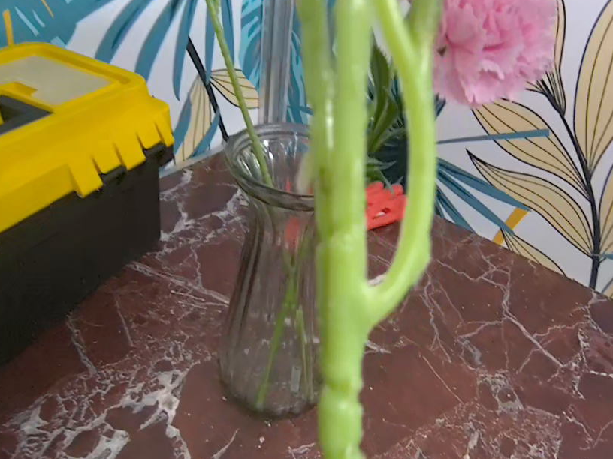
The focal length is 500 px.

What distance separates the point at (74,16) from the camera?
59.3 cm

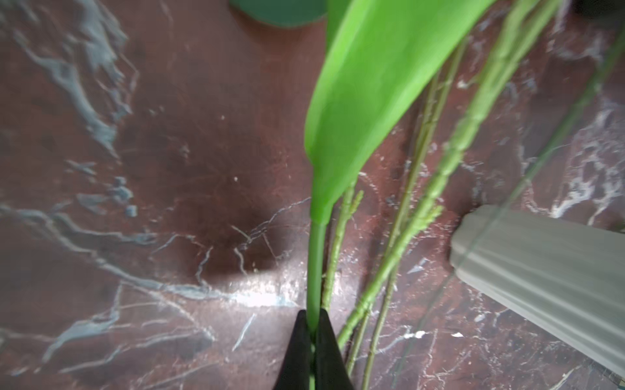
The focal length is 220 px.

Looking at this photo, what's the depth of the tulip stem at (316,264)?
7.8 cm

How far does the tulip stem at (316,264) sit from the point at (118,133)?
8.4 cm

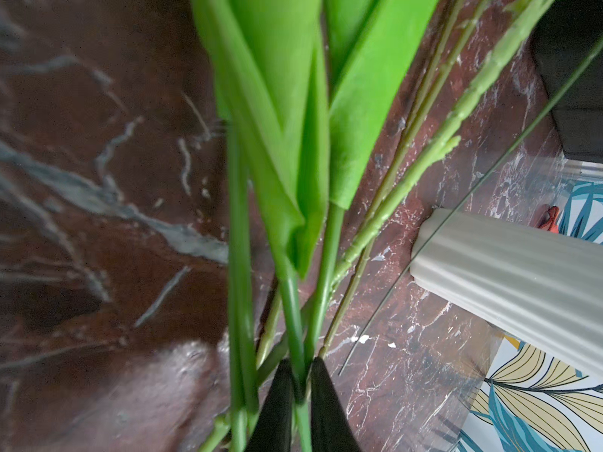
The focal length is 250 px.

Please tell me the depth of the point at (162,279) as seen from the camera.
7.8 cm

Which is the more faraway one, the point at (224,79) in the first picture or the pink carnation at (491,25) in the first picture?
the point at (224,79) in the first picture

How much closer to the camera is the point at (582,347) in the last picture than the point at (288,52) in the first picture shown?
73.9 cm

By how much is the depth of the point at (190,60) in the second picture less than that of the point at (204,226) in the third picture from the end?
56.6 cm

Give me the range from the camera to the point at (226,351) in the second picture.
11.3 cm

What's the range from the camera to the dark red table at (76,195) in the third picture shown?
5.9 cm

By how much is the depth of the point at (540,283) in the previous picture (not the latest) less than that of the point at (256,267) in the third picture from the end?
26.1 cm

